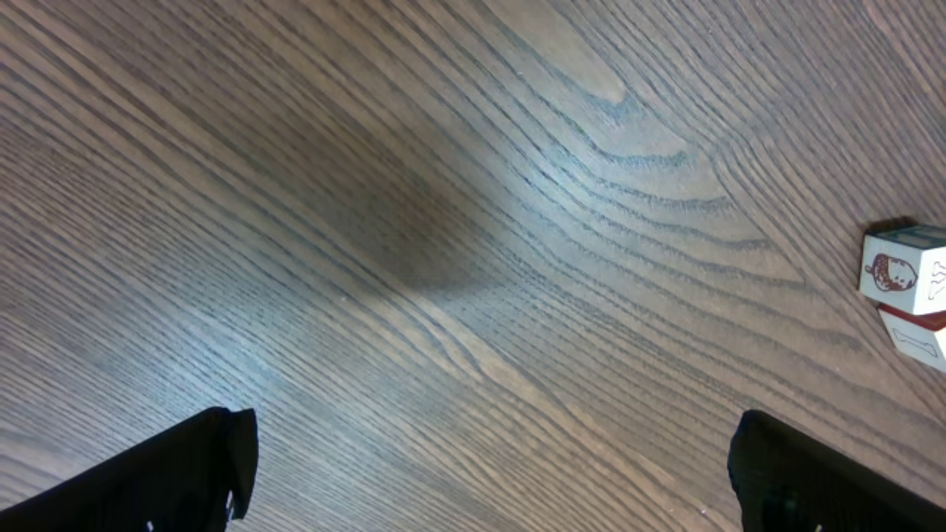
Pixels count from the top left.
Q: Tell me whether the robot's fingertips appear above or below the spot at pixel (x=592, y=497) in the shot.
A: above
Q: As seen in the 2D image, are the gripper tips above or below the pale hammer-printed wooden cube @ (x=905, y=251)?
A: below
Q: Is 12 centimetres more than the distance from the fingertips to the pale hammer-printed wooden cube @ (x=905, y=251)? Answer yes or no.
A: no
